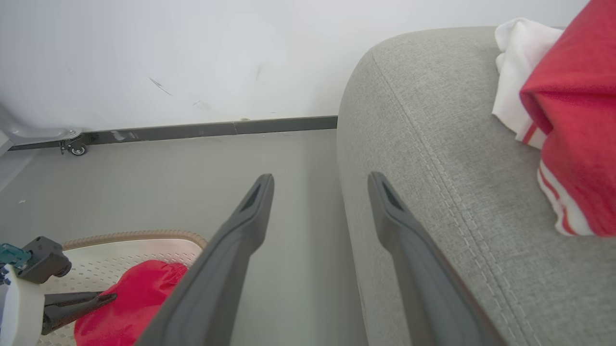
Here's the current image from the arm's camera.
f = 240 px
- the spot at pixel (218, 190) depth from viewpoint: 24 in
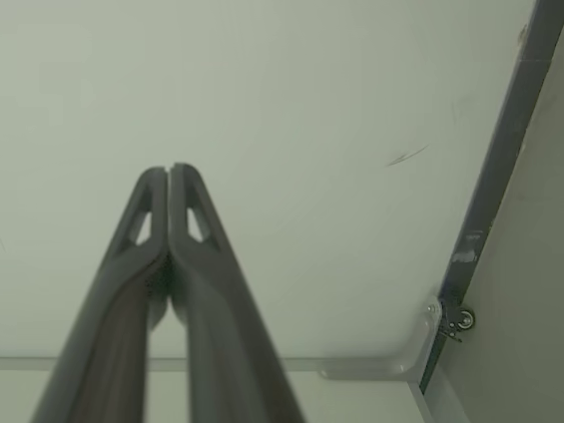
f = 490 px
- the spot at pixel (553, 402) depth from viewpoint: 34 in
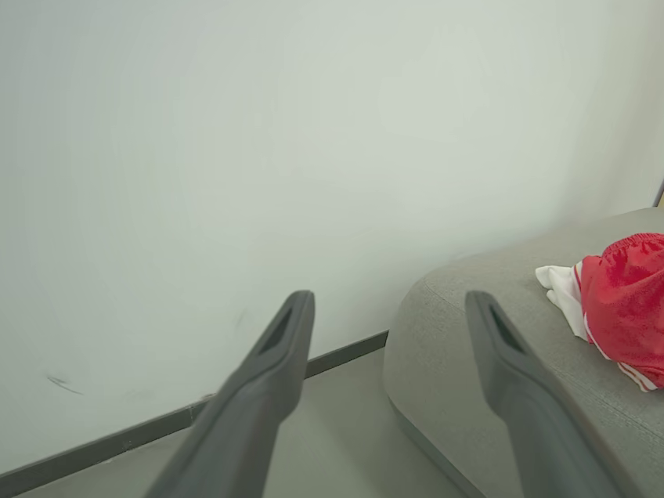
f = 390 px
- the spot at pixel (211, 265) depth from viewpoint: 26 in
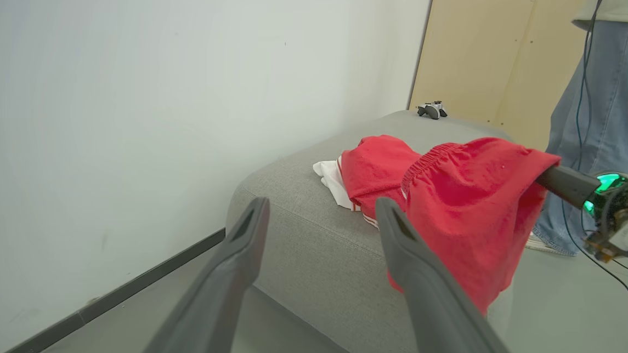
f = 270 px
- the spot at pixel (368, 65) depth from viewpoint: 54 in
